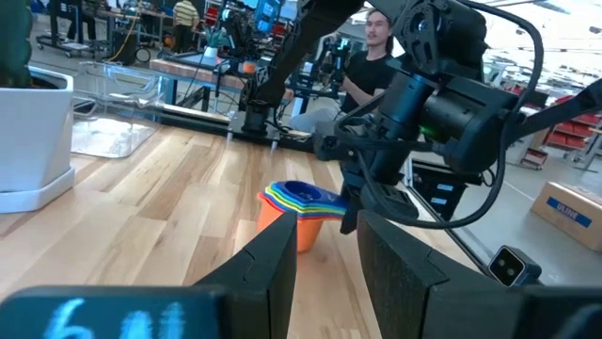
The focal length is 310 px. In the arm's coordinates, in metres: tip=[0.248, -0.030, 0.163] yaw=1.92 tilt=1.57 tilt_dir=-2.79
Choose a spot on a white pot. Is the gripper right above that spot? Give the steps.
White pot: at (36, 116)
Where the gripper would land: below the image
Gap right in the image ≈ -0.279 m
Gap up in the image ≈ 0.212 m
Image right, in the arm's axes = (cos(yaw), sin(yaw)) = (cos(1.92), sin(1.92)) = (-0.342, 0.940)
Image up, in the arm's axes = (-sin(yaw), cos(yaw)) = (-0.940, -0.342)
Move = gap right × image right + gap up × image up = -0.279 × (-0.342, 0.940) + 0.212 × (-0.940, -0.342) = (-0.104, -0.335) m
New position = tip + move = (0.248, -0.030) + (-0.104, -0.335) = (0.144, -0.365) m
Distance to move = √((-0.104)² + (-0.335)²) = 0.351 m
Lined up (within 0.02 m)? 0.351 ≥ 0.02, so no
